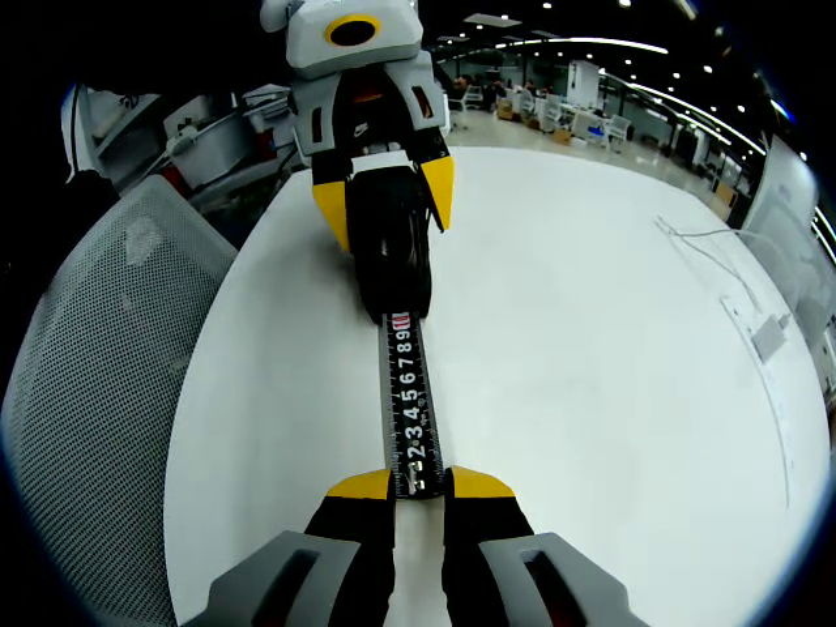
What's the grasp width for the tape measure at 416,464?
It's about 2.5 cm across.
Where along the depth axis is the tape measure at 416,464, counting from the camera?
Roughly 11.3 cm.
